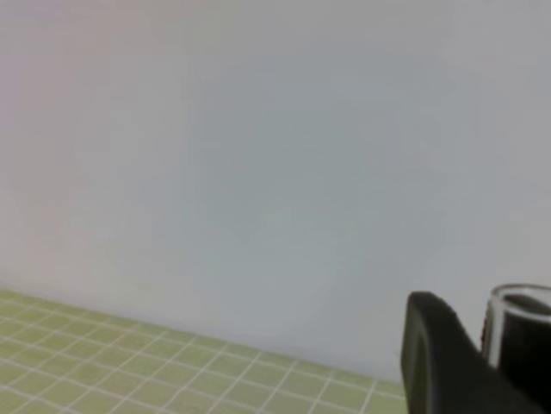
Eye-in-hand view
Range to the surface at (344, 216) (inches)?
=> 21.8 in
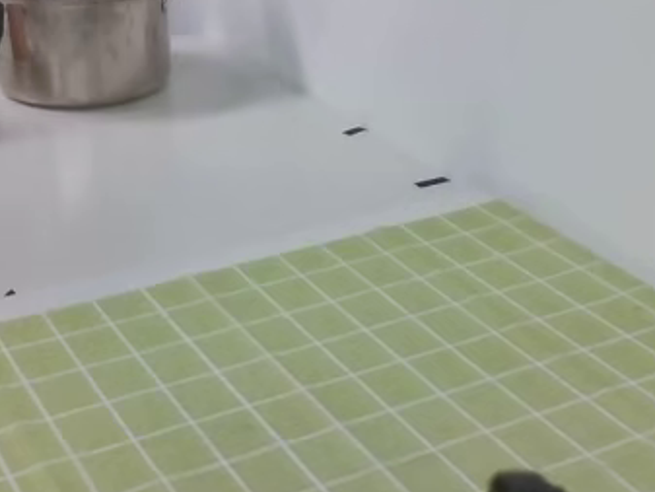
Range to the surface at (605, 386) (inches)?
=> 30.7 in
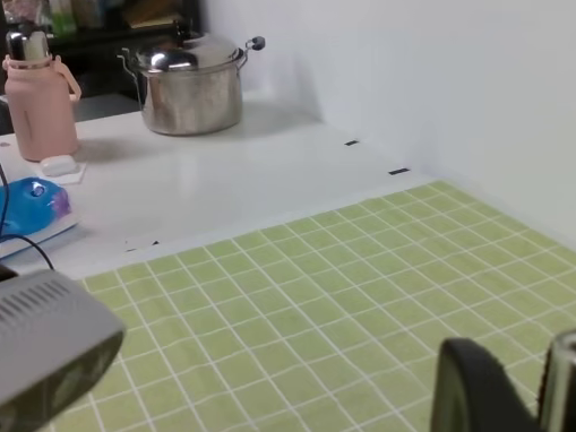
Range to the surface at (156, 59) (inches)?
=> 49.7 in
